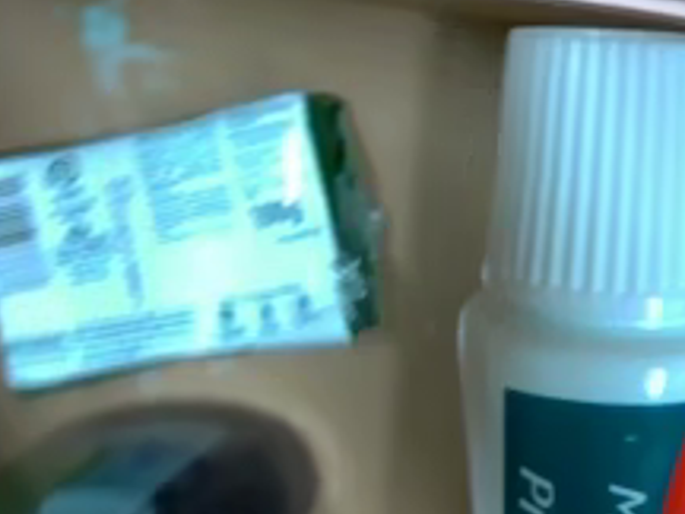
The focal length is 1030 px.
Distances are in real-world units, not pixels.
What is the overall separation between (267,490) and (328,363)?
3.6 cm

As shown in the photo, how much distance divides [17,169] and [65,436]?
0.073 metres

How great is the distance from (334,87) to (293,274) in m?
0.049

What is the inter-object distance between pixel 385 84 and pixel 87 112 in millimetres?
75

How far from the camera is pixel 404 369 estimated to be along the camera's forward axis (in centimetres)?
26.9

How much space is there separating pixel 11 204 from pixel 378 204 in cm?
8.2

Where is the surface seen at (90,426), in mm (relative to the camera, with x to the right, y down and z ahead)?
(-63, 44, 282)

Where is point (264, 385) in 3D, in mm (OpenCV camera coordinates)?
(-19, 34, 279)

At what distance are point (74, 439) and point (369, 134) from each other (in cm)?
10.7

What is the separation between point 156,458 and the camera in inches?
9.91

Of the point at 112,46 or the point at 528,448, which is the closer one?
the point at 528,448

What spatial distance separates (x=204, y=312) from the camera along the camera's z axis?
249 millimetres

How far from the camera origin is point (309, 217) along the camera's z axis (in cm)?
23.8

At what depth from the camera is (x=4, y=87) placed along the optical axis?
10.87 inches

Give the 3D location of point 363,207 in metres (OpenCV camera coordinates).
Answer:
(0.006, -0.011, 0.252)

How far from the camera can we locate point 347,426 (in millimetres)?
276

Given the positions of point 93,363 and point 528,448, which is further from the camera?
point 93,363

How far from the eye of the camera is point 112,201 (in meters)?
0.250

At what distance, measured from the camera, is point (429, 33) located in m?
0.251

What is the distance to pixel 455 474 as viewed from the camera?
0.270 meters
